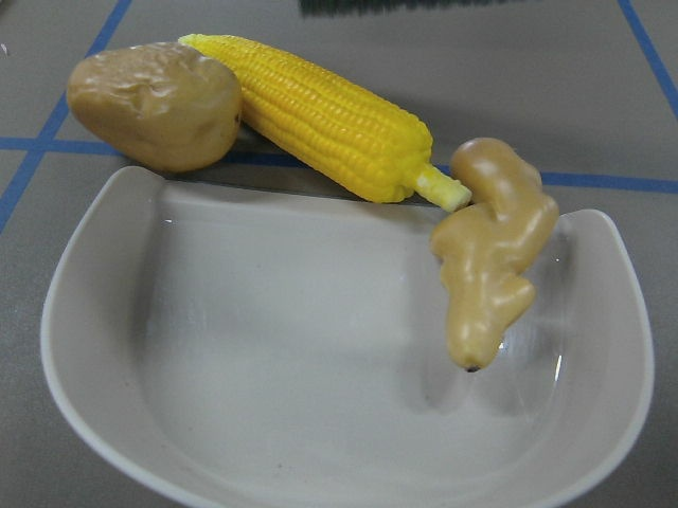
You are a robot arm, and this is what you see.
[INFO] camera depth of point column 366, row 349: 0.220 m
[INFO] est. distance point column 622, row 430 to point column 366, row 349: 0.101 m
[INFO] extra depth of point column 315, row 182 over point column 106, row 72: 0.038 m
[INFO] estimated 3D distance, point column 275, row 277 to point column 141, row 139: 0.096 m
[INFO] lens-to-point column 275, row 277 distance: 0.239 m
[INFO] deeper object, point column 622, row 430 vs point column 141, row 139: point column 141, row 139
